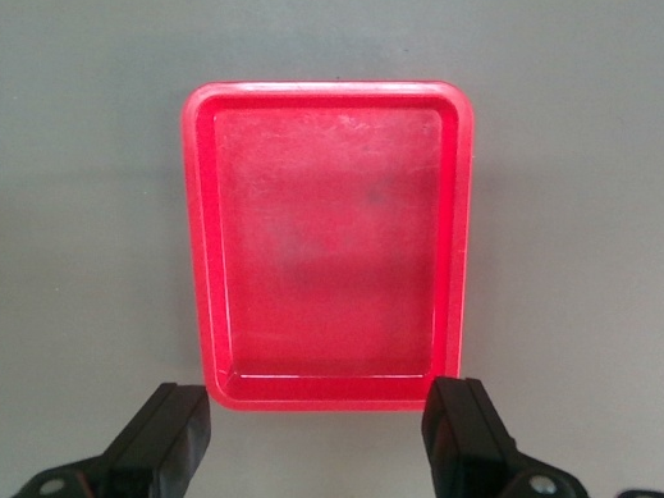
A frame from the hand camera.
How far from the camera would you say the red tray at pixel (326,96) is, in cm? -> 44.7 centimetres
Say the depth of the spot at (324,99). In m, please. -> 0.451 metres
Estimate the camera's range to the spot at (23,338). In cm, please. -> 55.4 centimetres
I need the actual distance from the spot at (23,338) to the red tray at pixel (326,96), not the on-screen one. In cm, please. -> 42.1 centimetres
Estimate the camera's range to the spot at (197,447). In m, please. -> 0.156 metres
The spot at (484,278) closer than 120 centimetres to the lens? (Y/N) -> Y
